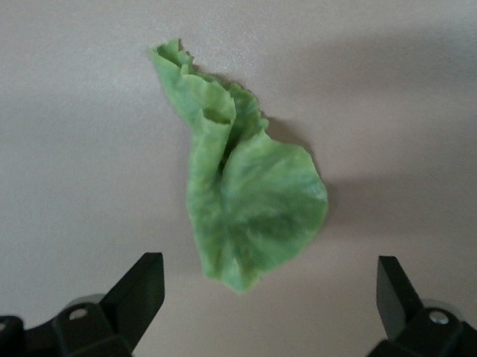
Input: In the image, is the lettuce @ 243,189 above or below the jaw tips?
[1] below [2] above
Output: 2
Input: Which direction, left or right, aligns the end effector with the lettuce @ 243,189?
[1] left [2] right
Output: 1
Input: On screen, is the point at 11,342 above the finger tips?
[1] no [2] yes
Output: 1
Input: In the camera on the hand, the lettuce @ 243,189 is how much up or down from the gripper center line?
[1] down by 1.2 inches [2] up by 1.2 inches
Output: 2
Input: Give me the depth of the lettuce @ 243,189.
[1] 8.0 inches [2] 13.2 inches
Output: 1
